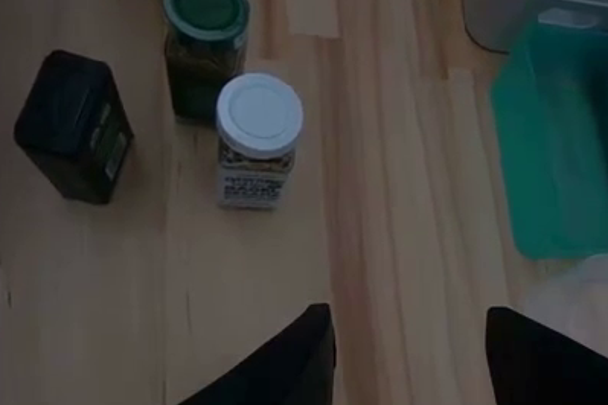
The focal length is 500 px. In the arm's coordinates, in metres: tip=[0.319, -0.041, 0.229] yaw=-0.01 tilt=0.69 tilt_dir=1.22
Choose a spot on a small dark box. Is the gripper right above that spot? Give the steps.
Small dark box: pixel (73, 133)
Going straight down, the gripper lands at: (290, 363)
Error right in the image: about -0.125 m
Error up in the image: about 0.109 m
Image right, in the arm's axes = (cos(yaw), sin(yaw)) = (cos(-0.01), sin(-0.01)) = (1.000, -0.010)
Image up, in the arm's axes = (-sin(yaw), cos(yaw)) = (0.010, 1.000)
Move = error right * image right + error up * image up = -0.125 * (1.000, -0.010) + 0.109 * (0.010, 1.000) = (-0.124, 0.110) m
New position = tip + move = (0.319, -0.041) + (-0.124, 0.110) = (0.195, 0.069) m
Length of the move = sqrt((-0.124)^2 + 0.110^2) = 0.166 m
Lined up (within 0.02 m)? 0.166 >= 0.02, so no
